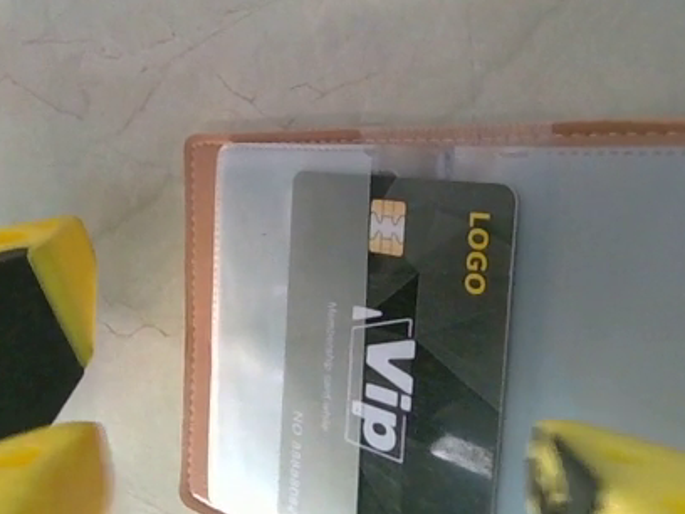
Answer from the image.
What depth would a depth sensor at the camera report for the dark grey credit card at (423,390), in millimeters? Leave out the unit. 145
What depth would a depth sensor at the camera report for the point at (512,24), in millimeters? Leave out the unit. 128
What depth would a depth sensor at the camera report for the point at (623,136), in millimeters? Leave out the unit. 117
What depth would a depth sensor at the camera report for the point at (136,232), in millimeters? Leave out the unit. 206
